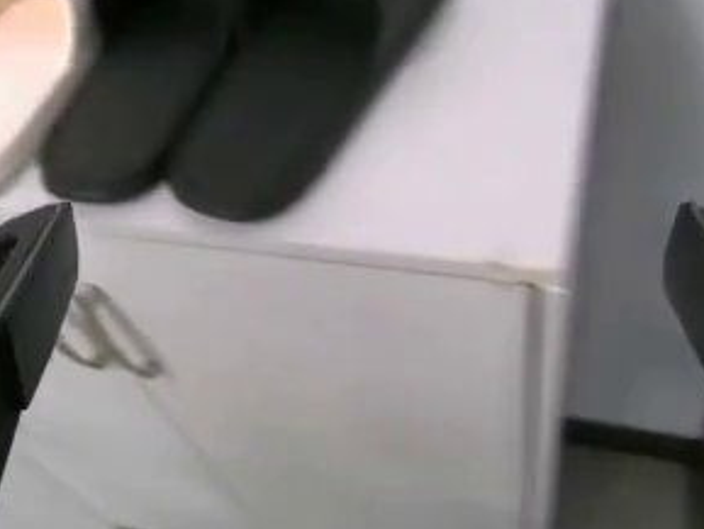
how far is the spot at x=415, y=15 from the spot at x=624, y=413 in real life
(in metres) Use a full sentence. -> The straight-line distance between the spot at x=624, y=413 and the spot at x=415, y=15 is 0.78 m.
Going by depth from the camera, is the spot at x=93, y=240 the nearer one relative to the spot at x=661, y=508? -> yes
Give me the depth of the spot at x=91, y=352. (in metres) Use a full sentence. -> The camera is separated from the spot at x=91, y=352 by 0.57 m.
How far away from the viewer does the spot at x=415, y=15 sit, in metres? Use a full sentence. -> The camera depth at the spot at x=415, y=15 is 0.43 m.
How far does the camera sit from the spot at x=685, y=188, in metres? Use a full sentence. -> In this image, the depth of the spot at x=685, y=188 is roughly 0.74 m.
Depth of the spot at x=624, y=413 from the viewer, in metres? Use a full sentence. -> The spot at x=624, y=413 has a depth from the camera of 1.06 m.
